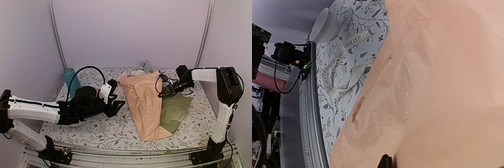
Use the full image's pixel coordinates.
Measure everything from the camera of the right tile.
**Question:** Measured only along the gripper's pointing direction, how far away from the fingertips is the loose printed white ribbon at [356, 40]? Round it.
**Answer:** Close to 30 cm.

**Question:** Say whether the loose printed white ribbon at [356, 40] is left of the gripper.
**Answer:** Yes

